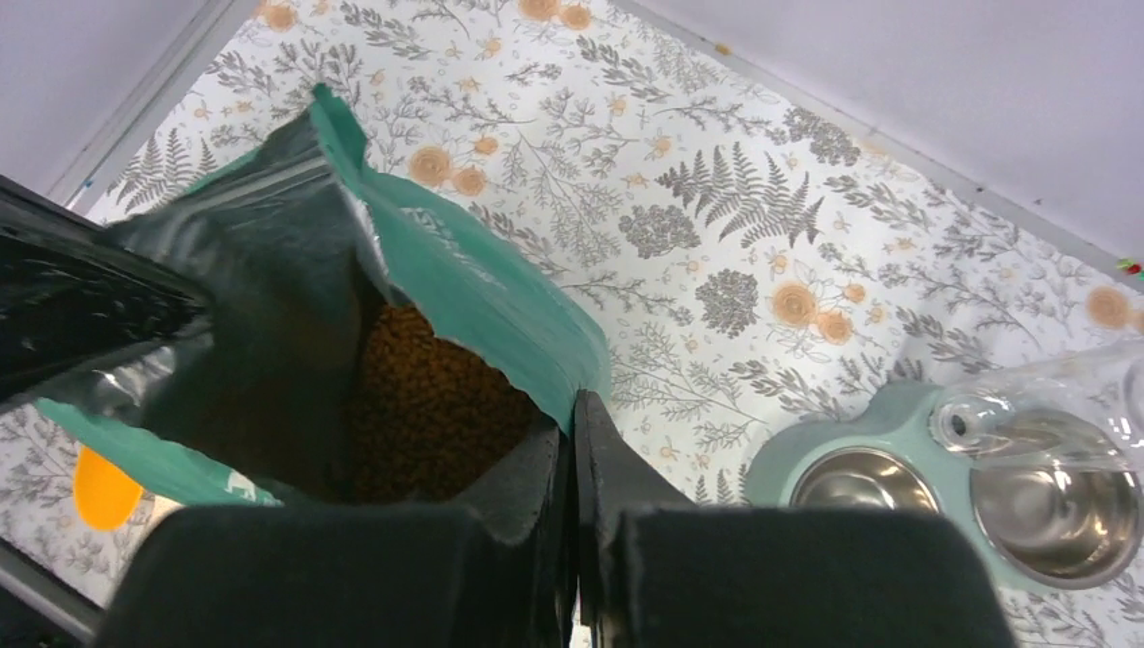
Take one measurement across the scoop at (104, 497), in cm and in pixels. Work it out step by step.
Real span: about 5.2 cm
Endpoints: (75, 477), (130, 514)
Span in the image = sqrt((130 - 75)^2 + (514 - 477)^2) = 66 px
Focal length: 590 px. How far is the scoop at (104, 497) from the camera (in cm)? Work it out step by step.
Depth = focal length * real span / span in the image = 590 * 5.2 / 66 = 46.5 cm
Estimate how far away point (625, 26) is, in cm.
57.9
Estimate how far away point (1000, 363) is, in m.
0.52
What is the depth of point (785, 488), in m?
0.45
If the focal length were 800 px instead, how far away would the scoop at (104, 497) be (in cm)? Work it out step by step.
Depth = focal length * real span / span in the image = 800 * 5.2 / 66 = 63.0 cm
